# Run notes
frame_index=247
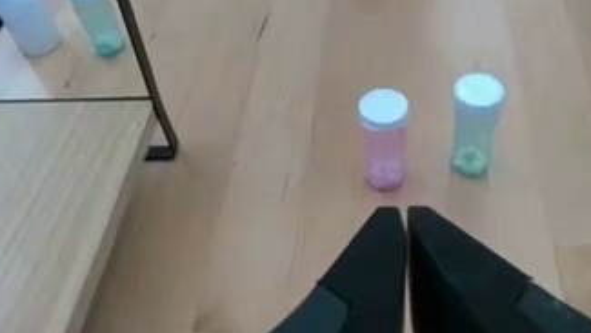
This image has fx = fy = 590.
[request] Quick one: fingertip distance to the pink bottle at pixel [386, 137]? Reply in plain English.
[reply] Roughly 209 millimetres.
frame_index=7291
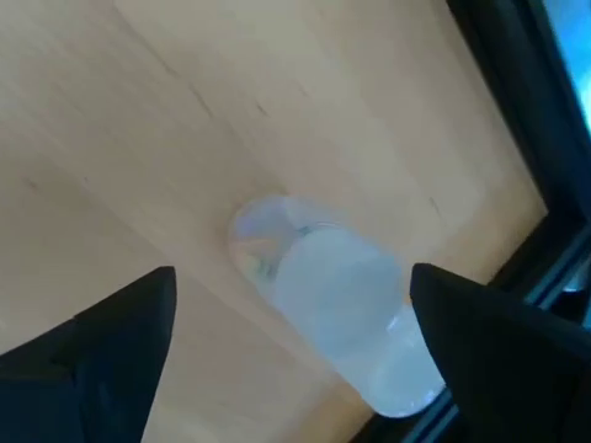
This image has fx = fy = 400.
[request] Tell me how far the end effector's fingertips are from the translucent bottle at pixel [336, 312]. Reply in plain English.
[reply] Estimated at 13 millimetres.
